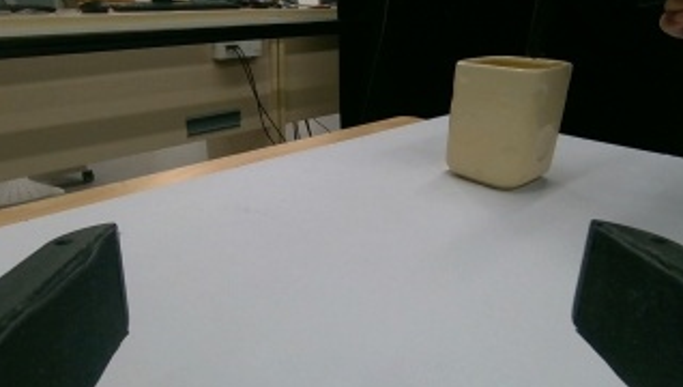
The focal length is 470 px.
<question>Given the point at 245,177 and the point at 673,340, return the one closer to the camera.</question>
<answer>the point at 673,340</answer>
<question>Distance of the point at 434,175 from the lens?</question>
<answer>482 millimetres</answer>
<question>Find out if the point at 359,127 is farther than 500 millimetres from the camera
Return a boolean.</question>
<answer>true</answer>
